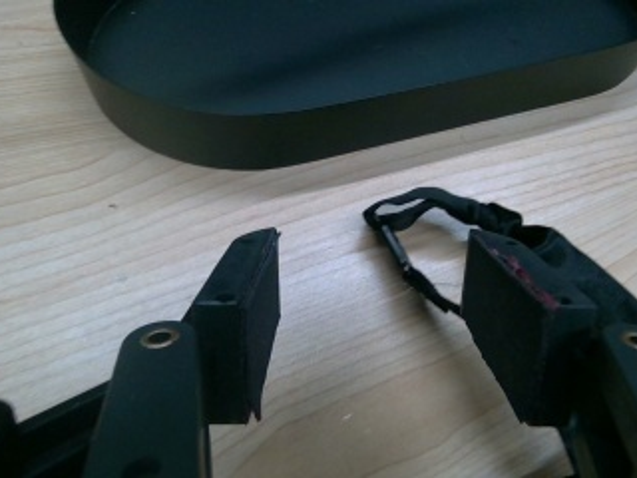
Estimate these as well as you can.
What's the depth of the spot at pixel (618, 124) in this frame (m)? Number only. 0.197
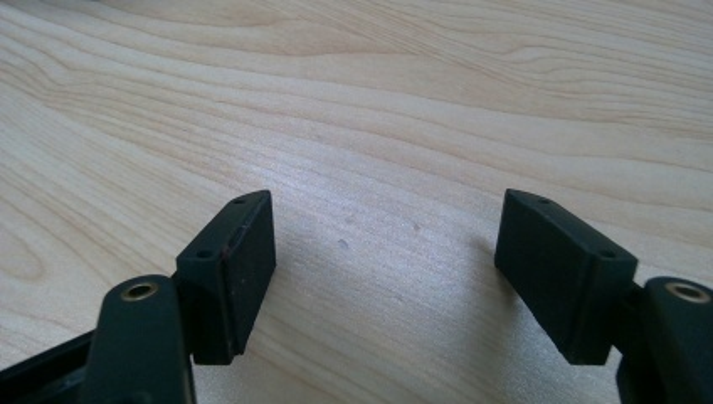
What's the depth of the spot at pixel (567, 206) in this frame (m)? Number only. 0.114
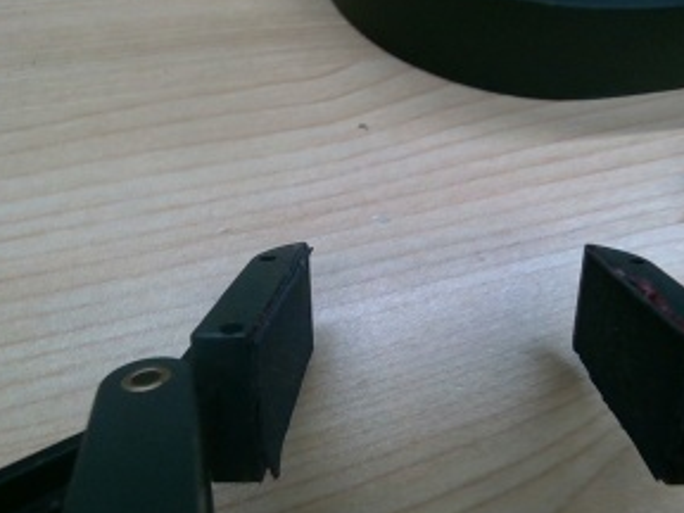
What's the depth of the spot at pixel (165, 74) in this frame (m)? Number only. 0.155
